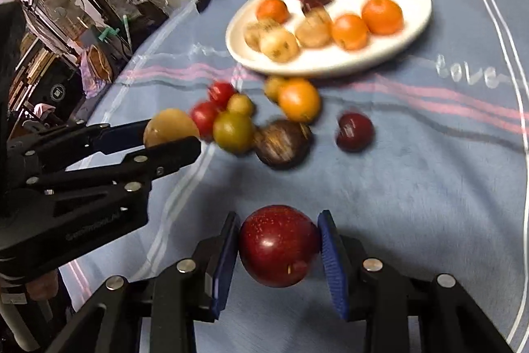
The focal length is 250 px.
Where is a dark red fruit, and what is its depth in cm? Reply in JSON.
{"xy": [279, 245], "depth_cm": 9.9}
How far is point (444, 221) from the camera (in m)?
0.14
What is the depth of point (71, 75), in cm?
284.8
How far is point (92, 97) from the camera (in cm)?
163.3
